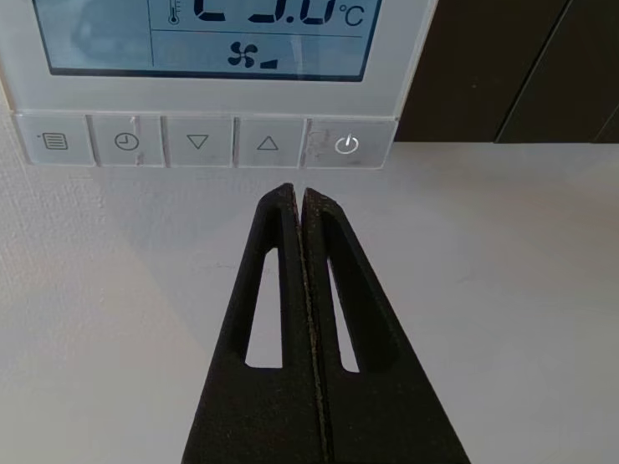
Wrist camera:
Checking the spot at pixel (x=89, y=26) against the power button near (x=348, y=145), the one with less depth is the spot at pixel (x=89, y=26).
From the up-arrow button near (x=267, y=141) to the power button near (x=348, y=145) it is 1.9 centimeters.
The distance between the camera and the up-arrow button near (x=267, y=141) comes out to 12.0 centimeters.
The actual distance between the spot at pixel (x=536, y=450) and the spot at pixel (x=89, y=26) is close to 35.4 centimeters.
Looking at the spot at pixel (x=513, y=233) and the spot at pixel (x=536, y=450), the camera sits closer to the spot at pixel (x=513, y=233).
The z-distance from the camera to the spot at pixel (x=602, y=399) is 30.4 centimeters.
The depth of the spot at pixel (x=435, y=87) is 12.5 centimeters.
